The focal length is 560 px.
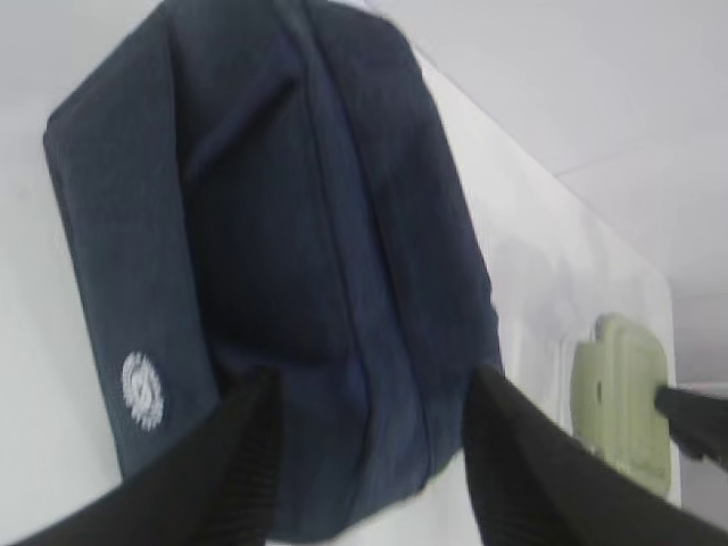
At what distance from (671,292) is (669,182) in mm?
312

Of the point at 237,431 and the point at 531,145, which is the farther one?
the point at 531,145

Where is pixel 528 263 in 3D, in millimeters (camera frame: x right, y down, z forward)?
(175, 10, 599)

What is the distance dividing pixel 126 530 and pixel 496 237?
1.750ft

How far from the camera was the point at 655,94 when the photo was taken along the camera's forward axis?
1.771 ft

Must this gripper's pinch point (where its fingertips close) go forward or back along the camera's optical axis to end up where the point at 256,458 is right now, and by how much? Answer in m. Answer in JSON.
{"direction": "back", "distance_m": 0.026}

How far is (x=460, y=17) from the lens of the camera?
49.0 centimetres

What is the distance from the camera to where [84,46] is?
1.097ft

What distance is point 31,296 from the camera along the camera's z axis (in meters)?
0.29

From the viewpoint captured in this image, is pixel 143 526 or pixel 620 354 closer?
pixel 143 526

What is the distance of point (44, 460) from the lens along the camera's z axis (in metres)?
0.28

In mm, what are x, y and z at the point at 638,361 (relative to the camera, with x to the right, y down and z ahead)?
(232, 90, 477)

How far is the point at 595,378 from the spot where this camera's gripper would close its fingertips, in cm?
37.4

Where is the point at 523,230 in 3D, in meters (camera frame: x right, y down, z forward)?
(0.172, -0.026, 0.605)

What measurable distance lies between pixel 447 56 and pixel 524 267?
0.753ft

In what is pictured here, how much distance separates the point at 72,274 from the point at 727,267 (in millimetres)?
852

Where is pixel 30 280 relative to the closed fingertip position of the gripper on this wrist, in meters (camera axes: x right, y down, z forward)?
(-0.176, -0.022, 0.172)

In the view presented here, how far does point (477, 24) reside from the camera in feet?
1.62

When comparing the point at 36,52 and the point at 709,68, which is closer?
the point at 36,52

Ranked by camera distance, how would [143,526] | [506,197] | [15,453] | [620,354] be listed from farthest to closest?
[506,197] → [620,354] → [15,453] → [143,526]

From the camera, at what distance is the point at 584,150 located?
629mm

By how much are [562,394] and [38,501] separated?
0.48 meters

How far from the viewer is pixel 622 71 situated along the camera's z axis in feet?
1.70

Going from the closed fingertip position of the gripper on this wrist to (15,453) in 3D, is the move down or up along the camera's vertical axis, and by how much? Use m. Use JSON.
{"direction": "down", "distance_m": 0.061}

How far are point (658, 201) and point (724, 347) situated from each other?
0.50 m

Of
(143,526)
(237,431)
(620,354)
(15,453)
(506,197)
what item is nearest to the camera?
(143,526)

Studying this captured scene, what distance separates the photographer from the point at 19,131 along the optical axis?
0.30 m
